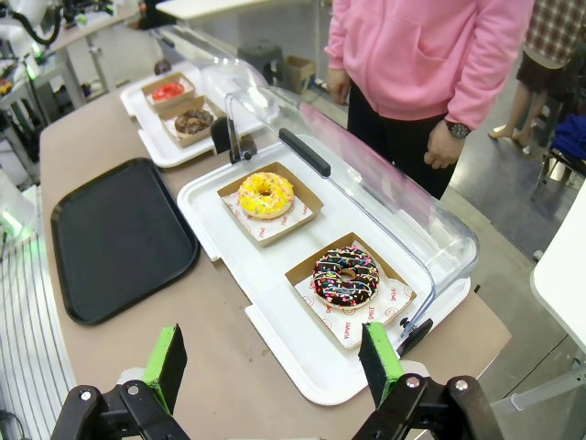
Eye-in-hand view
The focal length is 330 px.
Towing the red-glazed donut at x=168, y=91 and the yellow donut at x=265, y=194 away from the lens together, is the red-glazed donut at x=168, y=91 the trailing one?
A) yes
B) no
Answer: B)
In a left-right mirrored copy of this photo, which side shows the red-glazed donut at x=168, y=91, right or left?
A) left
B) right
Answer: B)
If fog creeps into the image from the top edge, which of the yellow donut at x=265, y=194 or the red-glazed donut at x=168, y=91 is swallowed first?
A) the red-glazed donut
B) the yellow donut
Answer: A)
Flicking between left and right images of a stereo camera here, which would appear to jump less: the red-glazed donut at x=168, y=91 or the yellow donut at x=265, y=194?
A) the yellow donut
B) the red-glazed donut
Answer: B)
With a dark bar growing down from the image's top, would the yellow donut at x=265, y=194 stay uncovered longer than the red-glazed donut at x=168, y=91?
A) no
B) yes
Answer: B)
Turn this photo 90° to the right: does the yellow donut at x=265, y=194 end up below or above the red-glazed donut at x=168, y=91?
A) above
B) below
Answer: B)
